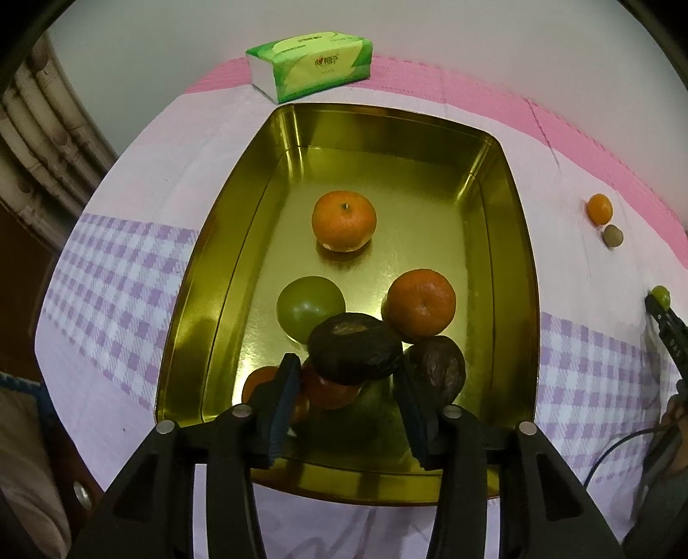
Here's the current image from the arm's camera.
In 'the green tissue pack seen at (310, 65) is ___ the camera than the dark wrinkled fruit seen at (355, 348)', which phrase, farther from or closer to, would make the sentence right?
farther from
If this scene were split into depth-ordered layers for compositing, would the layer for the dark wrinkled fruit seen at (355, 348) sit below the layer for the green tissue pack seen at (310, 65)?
no
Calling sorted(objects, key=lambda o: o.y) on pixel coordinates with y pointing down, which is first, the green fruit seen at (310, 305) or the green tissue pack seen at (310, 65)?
the green tissue pack
